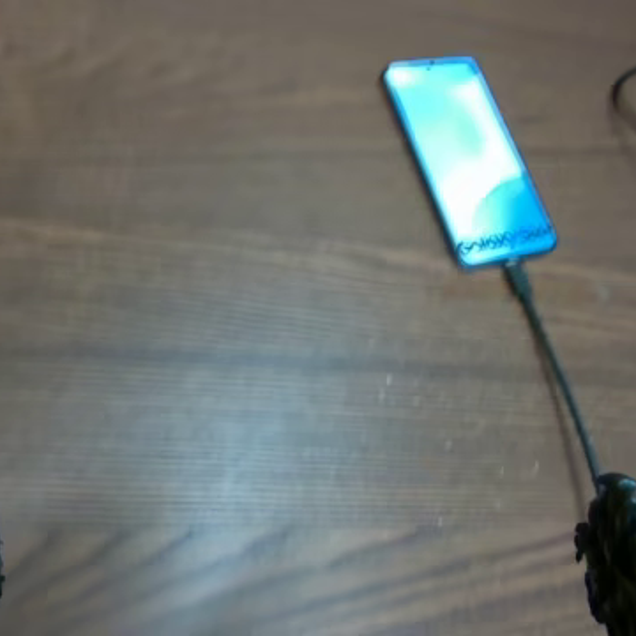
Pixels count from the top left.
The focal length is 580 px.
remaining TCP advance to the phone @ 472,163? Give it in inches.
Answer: 12.6 inches
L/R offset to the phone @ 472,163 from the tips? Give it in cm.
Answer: 13.2 centimetres right
